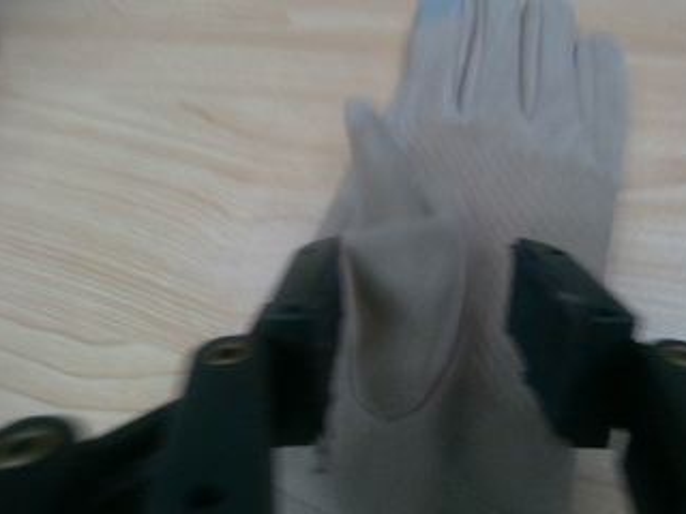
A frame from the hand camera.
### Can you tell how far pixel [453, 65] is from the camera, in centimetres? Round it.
16

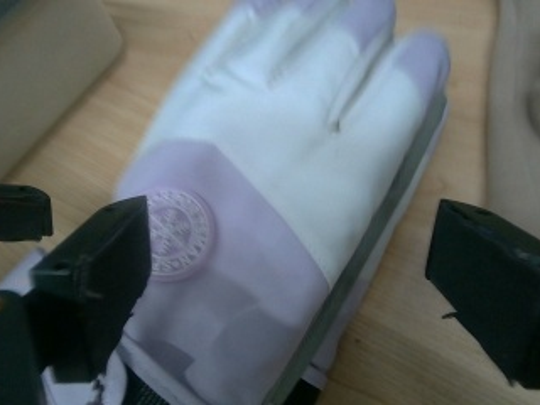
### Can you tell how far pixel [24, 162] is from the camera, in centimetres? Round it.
26

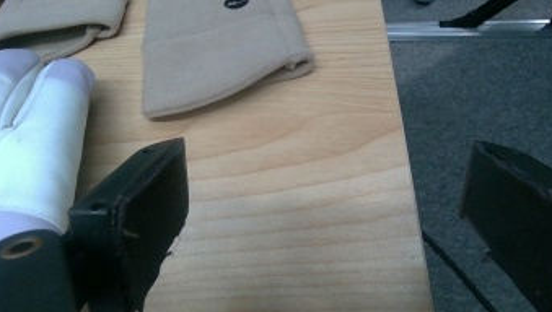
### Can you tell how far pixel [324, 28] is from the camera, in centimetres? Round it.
20

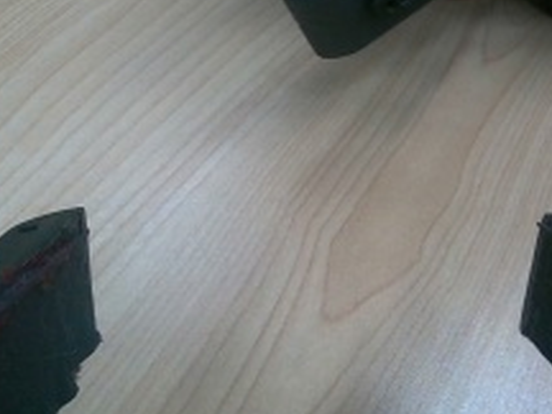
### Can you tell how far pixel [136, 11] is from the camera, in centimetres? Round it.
21

